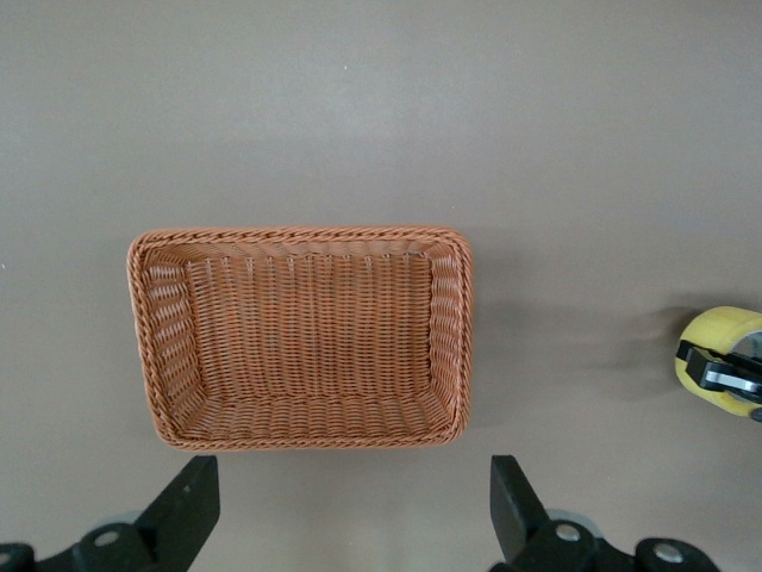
Question: What is the 3D position of the tape relative to the camera, given as x, y, z in centimetres with axes x right, y up, z backward?
Answer: (36.3, -3.9, -48.5)

